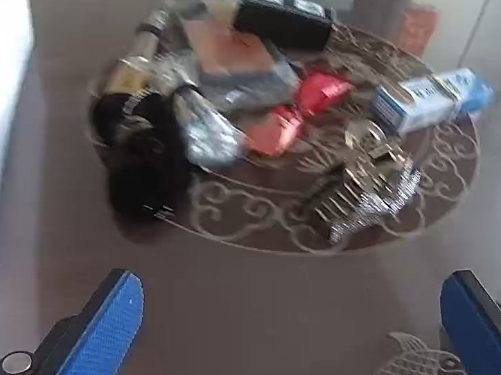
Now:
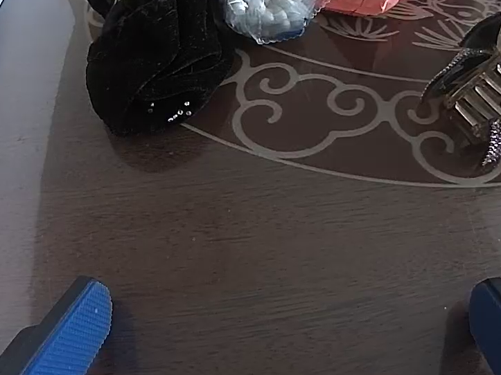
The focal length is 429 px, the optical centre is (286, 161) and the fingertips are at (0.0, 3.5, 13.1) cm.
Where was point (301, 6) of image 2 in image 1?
[231, 150]
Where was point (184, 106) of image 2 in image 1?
[164, 208]
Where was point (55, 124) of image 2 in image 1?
[80, 210]
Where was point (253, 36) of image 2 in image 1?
[203, 167]
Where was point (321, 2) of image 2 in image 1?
[242, 146]
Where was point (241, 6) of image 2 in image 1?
[197, 150]
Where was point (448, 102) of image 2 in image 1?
[314, 207]
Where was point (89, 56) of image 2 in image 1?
[111, 174]
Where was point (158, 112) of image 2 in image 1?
[149, 211]
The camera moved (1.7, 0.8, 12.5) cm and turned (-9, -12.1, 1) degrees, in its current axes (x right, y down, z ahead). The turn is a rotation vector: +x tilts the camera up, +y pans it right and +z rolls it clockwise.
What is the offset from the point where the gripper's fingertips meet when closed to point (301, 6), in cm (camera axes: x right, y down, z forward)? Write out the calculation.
Match in image 1: (231, 150)
Lens distortion: too large to triangulate
Estimated depth ≈ 15.9 cm
Right of the camera ≈ 0.6 cm
Down from the camera ≈ -6.1 cm
From the fingertips = (right, down, depth) − fingertips = (0.6, -6.1, 15.9) − (0.0, 3.5, 13.1) = (0.6, -9.6, 2.8) cm
Between the fingers? no
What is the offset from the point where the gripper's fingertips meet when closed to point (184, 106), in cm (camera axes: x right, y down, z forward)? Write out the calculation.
Match in image 1: (164, 208)
Lens distortion: small
With the camera's turn undone = (164, 208) rotated by (9, 12.1, -1) degrees = (258, 141)
Shift in x = 258 − 184 = 74 px
Pixels from centre = 258 − 286 = -28 px
Depth = (focal length × move right − pixels from centre × move ahead) / shift = (429 × 1.7 − (-28) × 12.5) / 74 = (729.3 − (-350)) / 74 = 1079.3 / 74 = 14.6 cm
Right of the camera ≈ -3.6 cm
Down from the camera ≈ -2.0 cm
From the fingertips = (right, down, depth) − fingertips = (-3.6, -2.0, 14.6) − (0.0, 3.5, 13.1) = (-3.6, -5.5, 1.5) cm
Between the fingers? no
